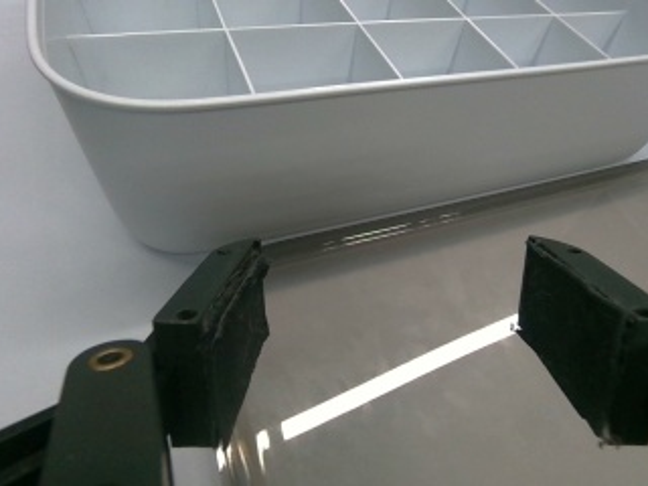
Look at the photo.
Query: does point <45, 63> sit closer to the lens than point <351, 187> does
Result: Yes
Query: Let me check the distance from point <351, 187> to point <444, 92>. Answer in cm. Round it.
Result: 5
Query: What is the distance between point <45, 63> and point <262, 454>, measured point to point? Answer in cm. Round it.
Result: 13
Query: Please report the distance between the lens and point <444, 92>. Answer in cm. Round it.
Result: 15
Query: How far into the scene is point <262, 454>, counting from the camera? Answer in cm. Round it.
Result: 14
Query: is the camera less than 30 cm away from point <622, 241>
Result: Yes
